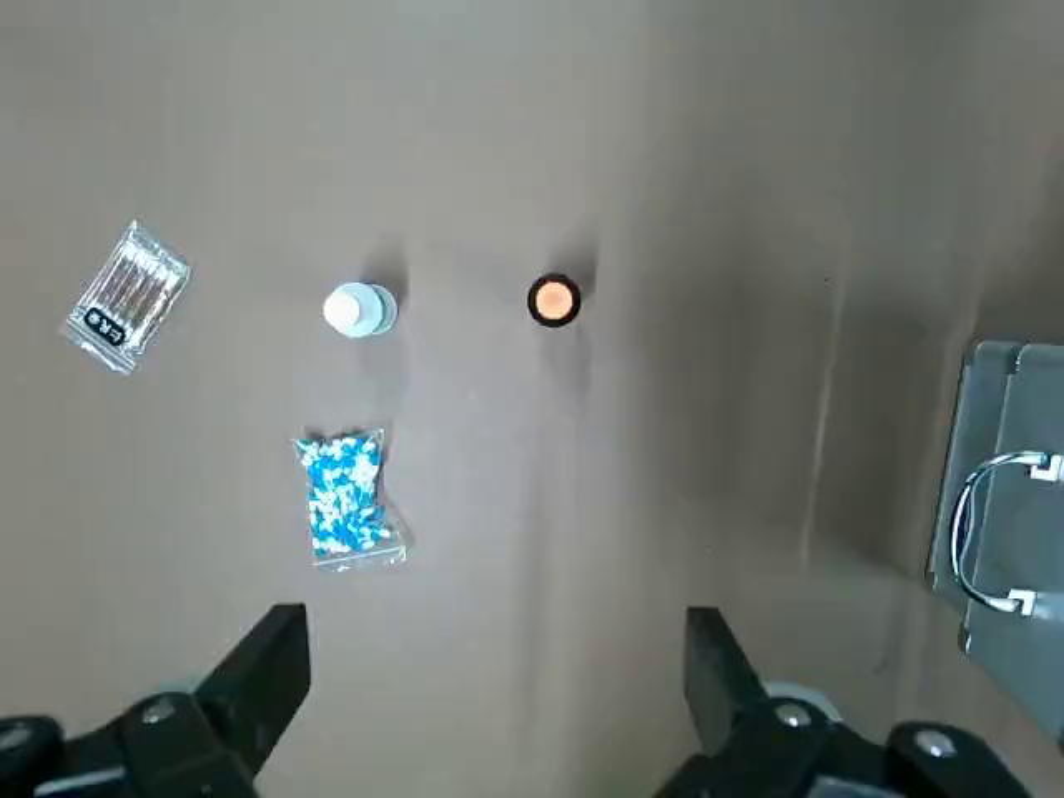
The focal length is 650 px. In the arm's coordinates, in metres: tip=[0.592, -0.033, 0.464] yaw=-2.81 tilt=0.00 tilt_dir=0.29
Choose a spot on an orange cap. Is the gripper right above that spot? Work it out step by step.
Orange cap: at (552, 301)
Where the gripper would land: (534, 399)
Offset right in the picture ~ 0.017 m
Offset up in the picture ~ 0.088 m
Picture right, in the arm's axes = (cos(yaw), sin(yaw)) = (cos(-2.81), sin(-2.81)) = (-0.946, -0.326)
Picture up, in the arm's axes = (-sin(yaw), cos(yaw)) = (0.326, -0.946)
Move = offset right * picture right + offset up * picture up = 0.017 * (-0.946, -0.326) + 0.088 * (0.326, -0.946) = (0.013, -0.089) m
Goal = tip + move = (0.592, -0.033) + (0.013, -0.089) = (0.605, -0.122) m
Distance to move = sqrt(0.013**2 + (-0.089)**2) = 0.090 m
Lined up (within 0.02 m)? 0.090 >= 0.02, so no
